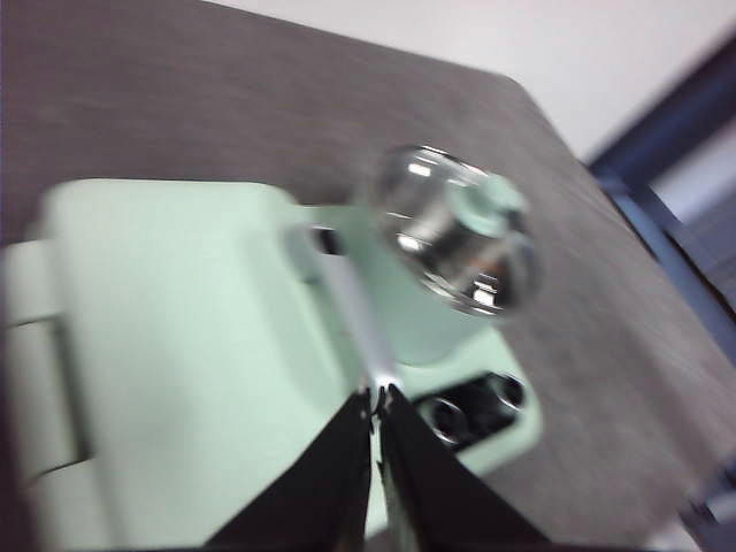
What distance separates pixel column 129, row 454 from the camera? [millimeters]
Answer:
247 mm
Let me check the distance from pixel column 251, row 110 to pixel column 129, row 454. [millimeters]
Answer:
432 mm
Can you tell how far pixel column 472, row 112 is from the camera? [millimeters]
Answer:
896 mm
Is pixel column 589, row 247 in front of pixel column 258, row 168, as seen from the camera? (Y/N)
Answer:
N
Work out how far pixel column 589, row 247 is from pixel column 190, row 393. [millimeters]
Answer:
712 mm
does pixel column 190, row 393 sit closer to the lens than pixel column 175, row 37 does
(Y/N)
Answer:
Y
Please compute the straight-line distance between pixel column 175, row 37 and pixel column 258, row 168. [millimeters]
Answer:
196 mm
